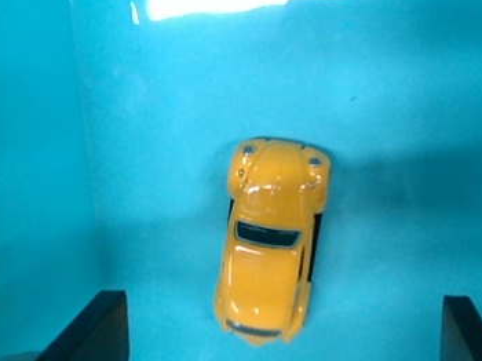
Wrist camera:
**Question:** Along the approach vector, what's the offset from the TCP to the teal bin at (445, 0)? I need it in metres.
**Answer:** Depth-wise, along the approach, the teal bin at (445, 0) lies in front of the fingers by 0.092 metres.

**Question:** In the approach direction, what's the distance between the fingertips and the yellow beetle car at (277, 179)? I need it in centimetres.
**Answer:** The axial distance from the jaws to the yellow beetle car at (277, 179) is 8.6 centimetres.

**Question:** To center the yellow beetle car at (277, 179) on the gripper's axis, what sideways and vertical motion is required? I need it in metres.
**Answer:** Aligning the claw with the yellow beetle car at (277, 179) in the gripper frame takes 0.009 metres to the left and 0.029 metres up.

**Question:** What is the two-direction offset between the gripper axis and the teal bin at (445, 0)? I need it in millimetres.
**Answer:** To line the gripper up with the teal bin at (445, 0) in its own frame, it should move 68 millimetres to the right and 112 millimetres up.

